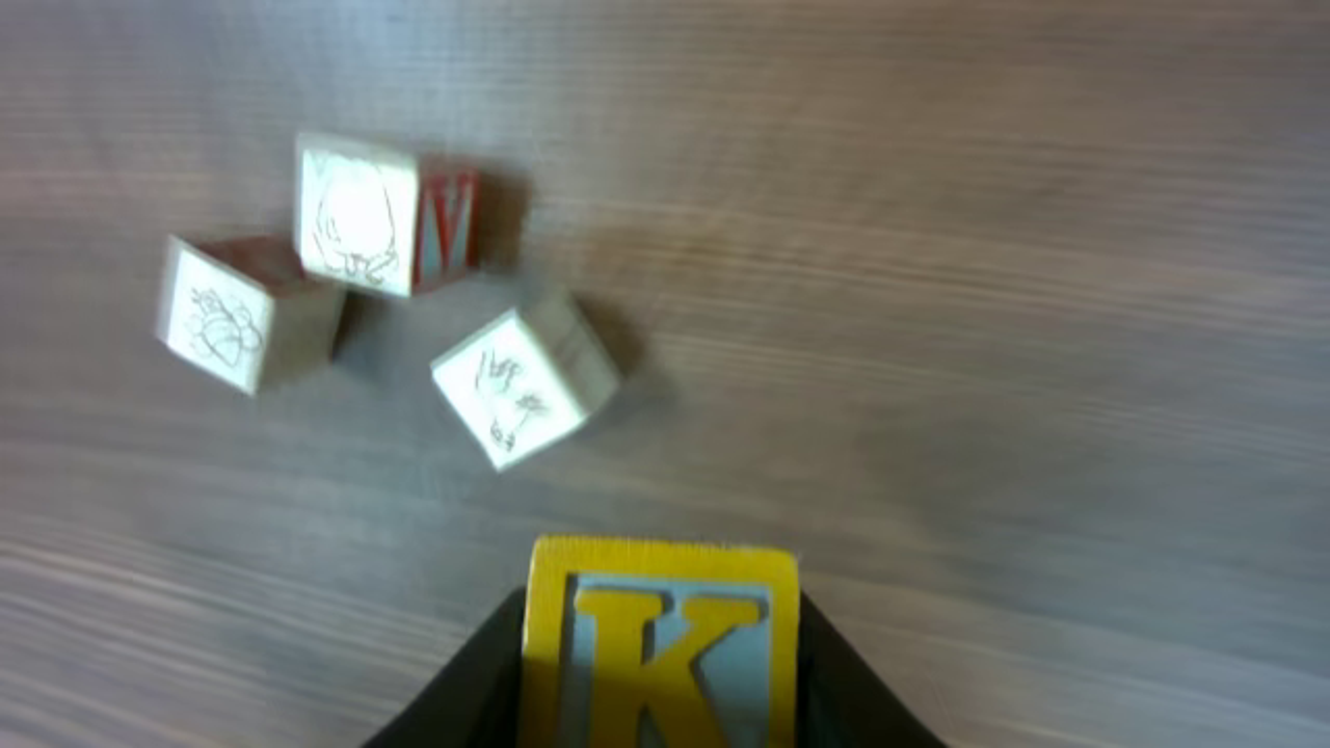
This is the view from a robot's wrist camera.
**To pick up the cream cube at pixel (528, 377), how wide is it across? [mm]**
39mm

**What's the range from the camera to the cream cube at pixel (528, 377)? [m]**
Roughly 0.157m from the viewpoint.

